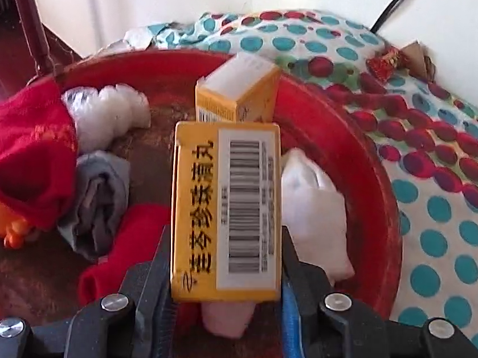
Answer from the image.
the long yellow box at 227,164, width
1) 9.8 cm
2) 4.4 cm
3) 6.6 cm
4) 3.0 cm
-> 4
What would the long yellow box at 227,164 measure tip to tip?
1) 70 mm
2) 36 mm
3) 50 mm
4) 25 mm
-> 3
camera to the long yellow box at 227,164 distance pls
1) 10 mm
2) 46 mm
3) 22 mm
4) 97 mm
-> 4
